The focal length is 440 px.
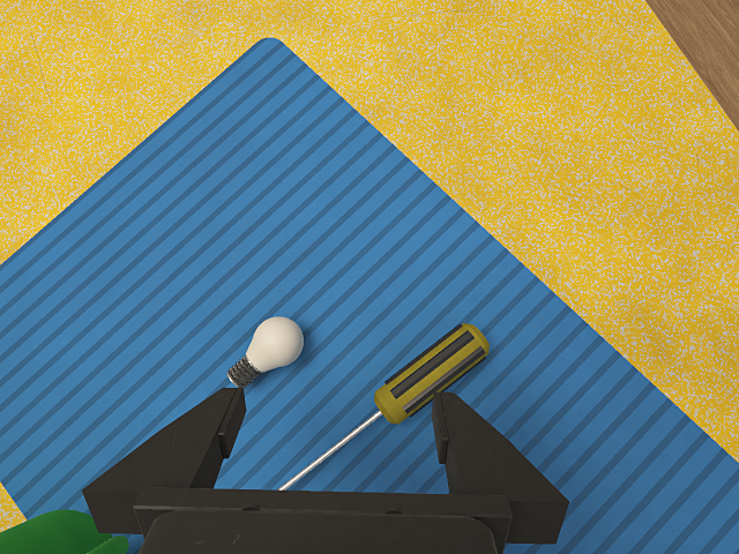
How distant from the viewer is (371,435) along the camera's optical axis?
23.6cm

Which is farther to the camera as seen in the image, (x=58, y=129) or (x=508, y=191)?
(x=58, y=129)

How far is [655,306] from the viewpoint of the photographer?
24.1 centimetres

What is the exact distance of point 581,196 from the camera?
10.02 inches

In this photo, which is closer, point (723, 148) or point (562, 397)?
point (562, 397)

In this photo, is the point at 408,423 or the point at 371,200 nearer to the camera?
the point at 408,423

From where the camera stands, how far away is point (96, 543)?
223 millimetres

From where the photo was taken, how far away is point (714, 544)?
8.54 inches

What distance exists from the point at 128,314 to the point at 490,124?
24.3 cm

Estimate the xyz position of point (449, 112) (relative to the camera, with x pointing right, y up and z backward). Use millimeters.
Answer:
(49, 101, -269)

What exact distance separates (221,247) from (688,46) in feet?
4.495

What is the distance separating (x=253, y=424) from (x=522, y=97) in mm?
248

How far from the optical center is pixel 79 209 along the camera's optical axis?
27.1 cm

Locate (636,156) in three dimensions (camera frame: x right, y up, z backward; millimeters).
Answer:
(156, 71, -257)

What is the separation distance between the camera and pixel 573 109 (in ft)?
0.869

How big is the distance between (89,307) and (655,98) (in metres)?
0.358

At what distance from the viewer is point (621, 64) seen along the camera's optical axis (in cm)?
26.8

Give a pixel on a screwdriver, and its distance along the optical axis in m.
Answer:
(418, 383), 0.219 m

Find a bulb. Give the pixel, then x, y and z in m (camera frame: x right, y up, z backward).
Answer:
(268, 350), at (-0.051, -0.037, -0.222)
